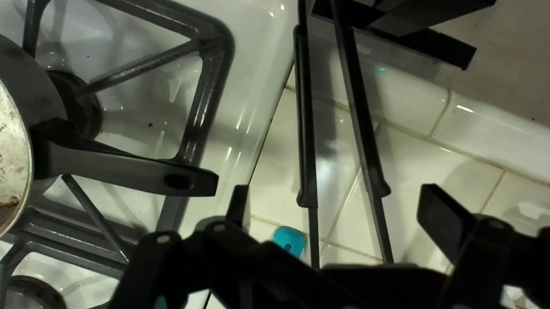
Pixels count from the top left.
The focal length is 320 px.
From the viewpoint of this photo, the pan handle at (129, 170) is 19.4 cm away.
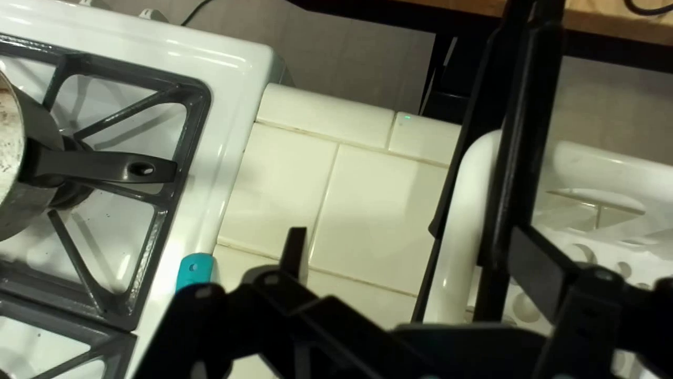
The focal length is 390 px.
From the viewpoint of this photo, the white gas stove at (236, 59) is 36.3 cm away.
